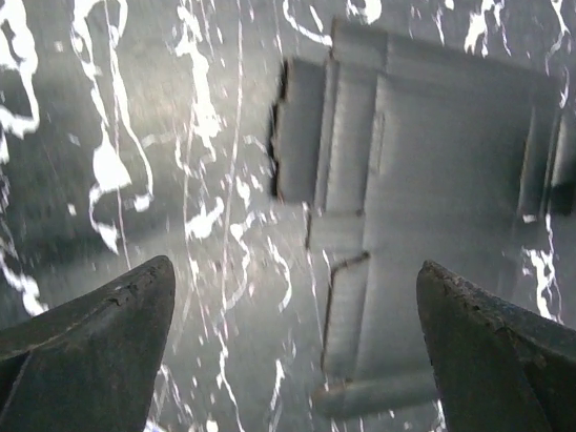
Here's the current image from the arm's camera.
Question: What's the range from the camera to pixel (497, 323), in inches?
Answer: 3.4

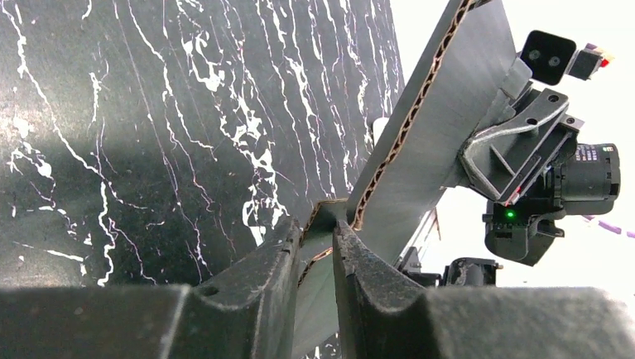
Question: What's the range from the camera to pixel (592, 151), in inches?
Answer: 13.3

